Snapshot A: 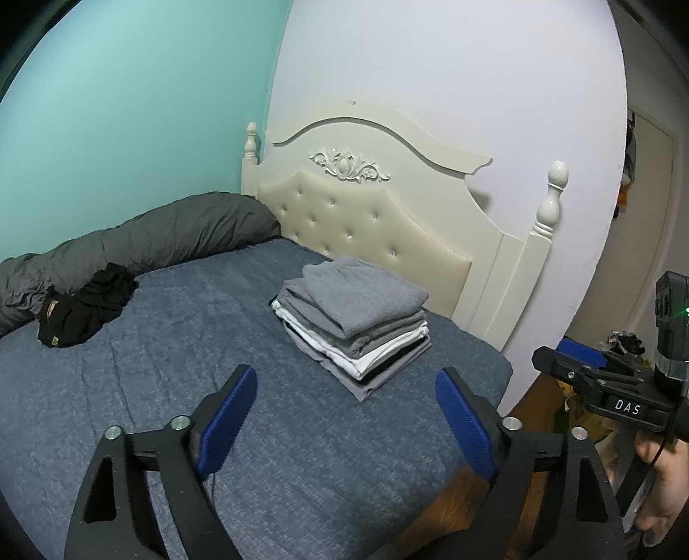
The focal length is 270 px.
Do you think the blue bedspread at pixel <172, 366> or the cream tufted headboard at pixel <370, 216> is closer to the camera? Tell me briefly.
The blue bedspread is the nearer one.

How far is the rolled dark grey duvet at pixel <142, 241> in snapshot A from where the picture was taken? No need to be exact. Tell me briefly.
I'd estimate 79cm.

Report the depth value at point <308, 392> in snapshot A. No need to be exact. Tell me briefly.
Estimated at 55cm.

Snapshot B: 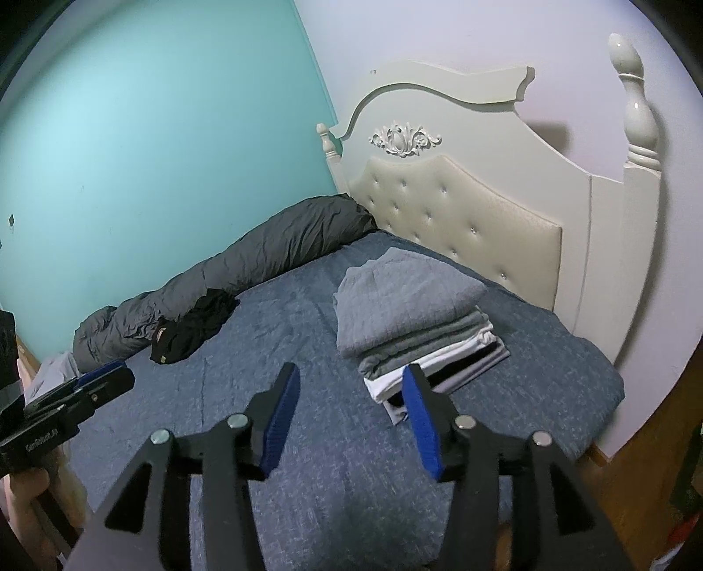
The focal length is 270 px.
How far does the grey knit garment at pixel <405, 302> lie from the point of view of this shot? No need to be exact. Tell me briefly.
Estimated at 42cm.

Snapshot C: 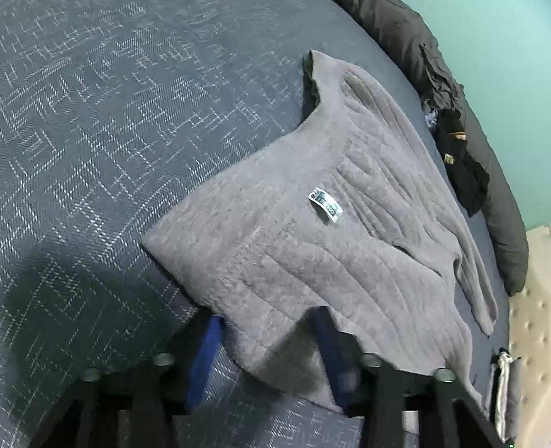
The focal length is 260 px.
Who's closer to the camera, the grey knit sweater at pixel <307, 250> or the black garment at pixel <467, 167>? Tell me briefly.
The grey knit sweater is the nearer one.

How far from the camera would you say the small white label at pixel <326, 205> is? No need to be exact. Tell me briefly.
Roughly 16cm.

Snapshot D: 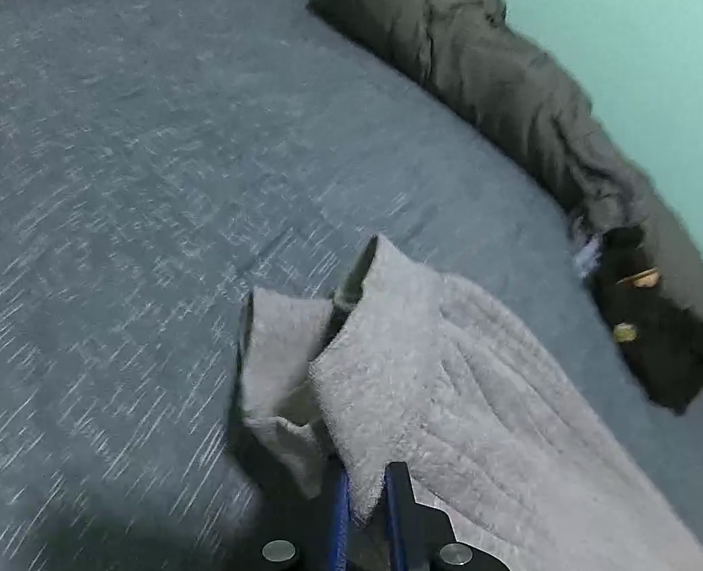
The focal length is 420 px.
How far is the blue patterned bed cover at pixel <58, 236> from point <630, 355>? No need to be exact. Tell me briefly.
Straight line: 64cm.

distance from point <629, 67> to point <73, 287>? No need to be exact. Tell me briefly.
roughly 109cm

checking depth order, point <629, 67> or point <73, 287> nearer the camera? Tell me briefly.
Point <73, 287>, by the look of it.

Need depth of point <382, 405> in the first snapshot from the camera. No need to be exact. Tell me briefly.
That's 53cm.

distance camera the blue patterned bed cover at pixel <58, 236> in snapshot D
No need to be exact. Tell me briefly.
19cm.

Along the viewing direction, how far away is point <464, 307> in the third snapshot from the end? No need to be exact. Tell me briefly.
Approximately 41cm.

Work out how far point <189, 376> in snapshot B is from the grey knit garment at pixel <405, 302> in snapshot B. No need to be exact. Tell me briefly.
~74cm

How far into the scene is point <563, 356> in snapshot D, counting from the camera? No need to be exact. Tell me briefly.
I'd say 39cm.

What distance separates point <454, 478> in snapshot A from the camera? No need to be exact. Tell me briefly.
Around 40cm.

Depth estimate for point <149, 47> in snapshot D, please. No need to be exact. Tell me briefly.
34cm, roughly.

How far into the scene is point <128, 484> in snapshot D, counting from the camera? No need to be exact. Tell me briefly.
Somewhere near 14cm.

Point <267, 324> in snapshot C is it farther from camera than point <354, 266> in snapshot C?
no

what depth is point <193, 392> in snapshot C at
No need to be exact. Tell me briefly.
Around 6cm.

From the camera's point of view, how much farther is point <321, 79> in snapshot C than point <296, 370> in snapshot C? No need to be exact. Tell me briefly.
10cm behind.

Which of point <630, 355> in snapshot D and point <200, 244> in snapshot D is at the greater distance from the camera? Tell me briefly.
Farther: point <630, 355> in snapshot D

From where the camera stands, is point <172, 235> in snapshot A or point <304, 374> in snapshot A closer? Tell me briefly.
Point <304, 374> in snapshot A.

